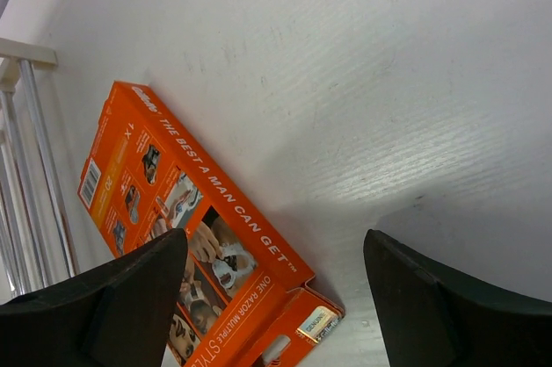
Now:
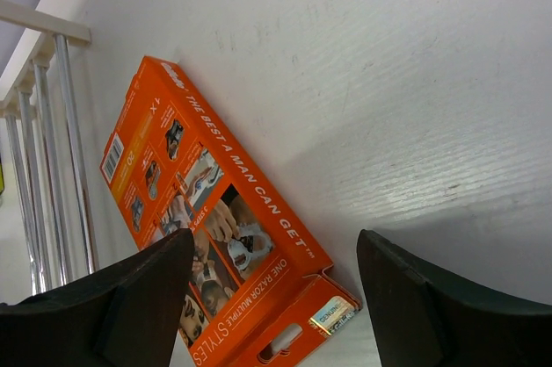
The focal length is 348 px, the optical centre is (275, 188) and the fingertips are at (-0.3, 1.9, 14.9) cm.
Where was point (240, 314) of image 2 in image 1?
[230, 331]
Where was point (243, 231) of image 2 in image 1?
[227, 251]
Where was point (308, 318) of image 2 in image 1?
[295, 328]
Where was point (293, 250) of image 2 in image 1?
[275, 266]
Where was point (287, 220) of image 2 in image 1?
[268, 237]
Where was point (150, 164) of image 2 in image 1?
[129, 189]
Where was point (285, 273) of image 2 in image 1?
[269, 289]
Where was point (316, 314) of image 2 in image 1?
[303, 325]
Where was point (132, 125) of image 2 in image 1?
[107, 150]
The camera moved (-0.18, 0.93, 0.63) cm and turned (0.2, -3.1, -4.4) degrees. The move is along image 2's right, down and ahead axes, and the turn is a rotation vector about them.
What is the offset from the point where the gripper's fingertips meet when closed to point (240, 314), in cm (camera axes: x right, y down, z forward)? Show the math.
In image 1: (230, 331)
Lens distortion: small
Without the rotation = (230, 331) rotated by (-0.2, 3.1, 4.4) degrees = (238, 328)
Disparity in y = 328 - 314 = 14 px
Pixels from centre = 328 - 188 = 140 px
Depth = (focal length * move down - pixels from centre * move ahead) / disparity = (348 * 0.93 - 140 * 0.63) / 14 = (323.64 - 88.2) / 14 = 235.44 / 14 = 16.8 cm
Right of the camera = (x - centre x) * depth / focal length = (240 - 275) * 16.8 / 348 = -1.7 cm
Down from the camera = (y - centre y) * depth / focal length = (314 - 188) * 16.8 / 348 = 6.1 cm
Offset = (right, down, depth) - fingertips = (-1.7, 6.1, 16.8) - (-0.3, 1.9, 14.9) = (-1.4, 4.2, 1.9) cm
Between the fingers? no
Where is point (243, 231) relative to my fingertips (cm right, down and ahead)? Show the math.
In image 1: (227, 251)
Lens distortion: small
Without the rotation = (227, 251) rotated by (-0.2, 3.1, 4.4) degrees = (241, 249)
Disparity in y = 249 - 231 = 18 px
Pixels from centre = 249 - 188 = 61 px
Depth = (focal length * move down - pixels from centre * move ahead) / disparity = (348 * 0.93 - 61 * 0.63) / 18 = (323.64 - 38.43) / 18 = 285.21 / 18 = 15.8 cm
Right of the camera = (x - centre x) * depth / focal length = (243 - 275) * 15.8 / 348 = -1.5 cm
Down from the camera = (y - centre y) * depth / focal length = (231 - 188) * 15.8 / 348 = 2.0 cm
Offset = (right, down, depth) - fingertips = (-1.5, 2.0, 15.8) - (-0.3, 1.9, 14.9) = (-1.2, 0.1, 0.9) cm
Between the fingers? maybe
